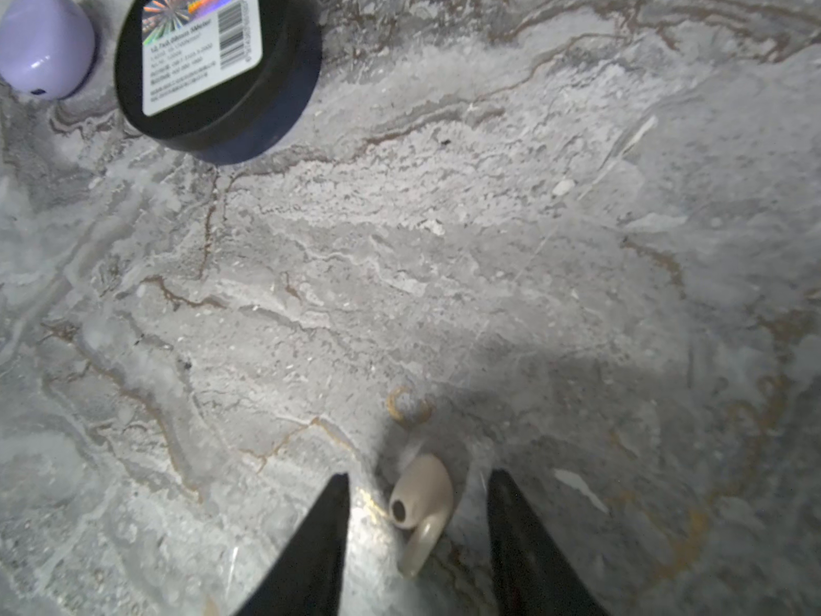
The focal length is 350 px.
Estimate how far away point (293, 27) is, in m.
0.126
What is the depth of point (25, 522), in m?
0.145
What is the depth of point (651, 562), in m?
0.086
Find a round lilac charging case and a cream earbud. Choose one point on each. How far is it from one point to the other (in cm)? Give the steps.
Round lilac charging case: at (45, 39), depth ≈ 16.8 cm
Cream earbud: at (421, 503), depth ≈ 9.5 cm
Gap across the image ≈ 24.7 cm
Depth gap = 16.8 - 9.5 = 7.3 cm
Distance = √(gap across the image² + depth gap²) = √(24.7² + 7.3²) = 25.8 cm
